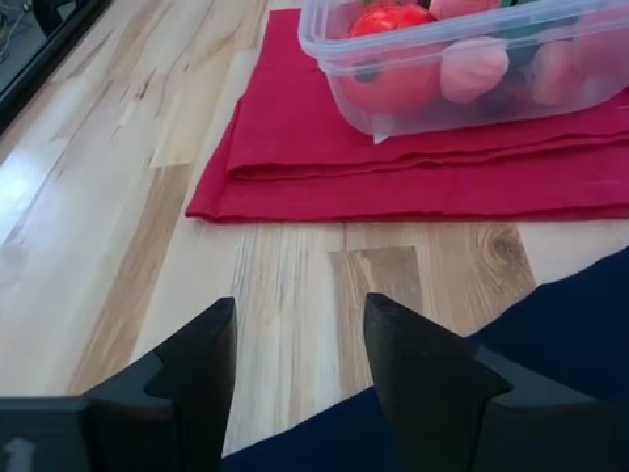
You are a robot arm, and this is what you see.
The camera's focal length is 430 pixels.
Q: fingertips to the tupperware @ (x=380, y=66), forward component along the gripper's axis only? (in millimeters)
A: 116 millimeters
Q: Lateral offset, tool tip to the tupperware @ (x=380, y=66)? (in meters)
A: right by 0.046 meters
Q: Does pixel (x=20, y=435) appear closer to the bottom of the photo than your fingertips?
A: yes
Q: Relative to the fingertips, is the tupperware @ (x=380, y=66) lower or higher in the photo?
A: higher
